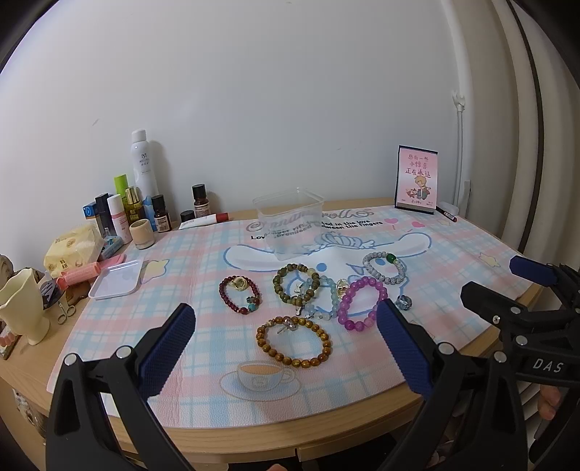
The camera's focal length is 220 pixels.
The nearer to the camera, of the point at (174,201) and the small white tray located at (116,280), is the small white tray located at (116,280).
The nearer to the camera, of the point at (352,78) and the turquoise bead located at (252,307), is the turquoise bead located at (252,307).
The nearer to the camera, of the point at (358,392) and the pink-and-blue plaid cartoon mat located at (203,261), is the point at (358,392).
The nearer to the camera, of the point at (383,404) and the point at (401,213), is the point at (383,404).
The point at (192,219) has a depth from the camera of 19.1 inches.
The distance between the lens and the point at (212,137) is 18.2 inches.
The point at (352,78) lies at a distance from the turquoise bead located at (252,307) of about 23.1 inches.
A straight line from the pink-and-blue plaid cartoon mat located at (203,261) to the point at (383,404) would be 11.8 inches long.
